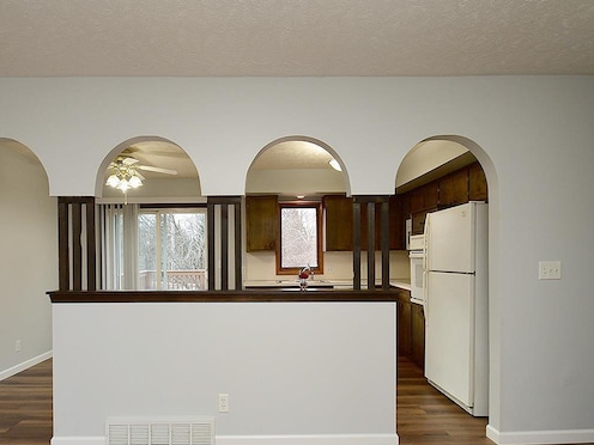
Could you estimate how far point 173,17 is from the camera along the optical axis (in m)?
2.10

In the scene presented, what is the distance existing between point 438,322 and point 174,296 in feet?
7.95

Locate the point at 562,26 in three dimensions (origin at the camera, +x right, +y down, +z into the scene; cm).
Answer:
(138, -102, 229)

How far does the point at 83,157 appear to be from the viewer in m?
2.81

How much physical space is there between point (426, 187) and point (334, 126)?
2355mm

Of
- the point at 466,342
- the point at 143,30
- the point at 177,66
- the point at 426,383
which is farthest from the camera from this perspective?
the point at 426,383

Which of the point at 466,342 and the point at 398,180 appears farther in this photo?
the point at 398,180

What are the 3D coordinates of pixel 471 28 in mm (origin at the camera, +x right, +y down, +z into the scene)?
(909, -1015, 2286)

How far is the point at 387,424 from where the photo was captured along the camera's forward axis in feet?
9.17

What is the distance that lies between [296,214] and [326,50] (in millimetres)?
3663

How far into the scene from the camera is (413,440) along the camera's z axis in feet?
9.46

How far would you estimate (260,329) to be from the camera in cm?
280

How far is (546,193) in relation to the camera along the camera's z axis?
9.64 feet

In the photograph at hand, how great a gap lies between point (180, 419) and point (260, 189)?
3692mm

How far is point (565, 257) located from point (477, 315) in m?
0.77

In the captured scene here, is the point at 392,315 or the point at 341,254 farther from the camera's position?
the point at 341,254

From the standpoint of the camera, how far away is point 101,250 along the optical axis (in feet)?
18.7

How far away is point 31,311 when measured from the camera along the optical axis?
4.85 m

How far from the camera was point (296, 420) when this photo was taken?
277 cm

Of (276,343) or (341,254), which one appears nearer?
(276,343)

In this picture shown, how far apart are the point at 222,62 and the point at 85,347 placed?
2061mm

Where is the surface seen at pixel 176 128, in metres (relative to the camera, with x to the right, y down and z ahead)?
(-0.82, -0.63, 2.85)

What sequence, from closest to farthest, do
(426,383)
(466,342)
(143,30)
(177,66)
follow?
(143,30) → (177,66) → (466,342) → (426,383)
